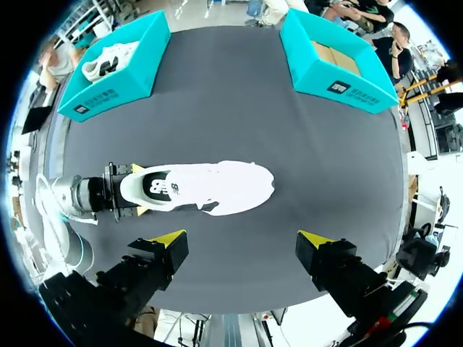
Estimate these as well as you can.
[request] If an outpainting tool extended the scene outward past the black insole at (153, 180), away from the shoe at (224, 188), which border would grow, right or left?
[reply] Left
[request] To crop this photo so the shoe is cut out but the black insole stays in, which side should be trimmed: right or left?
[reply] Right
[request] If this photo were flipped top-to-bottom, on which side would the box at (348, 75) appear, right or left?
[reply] Right
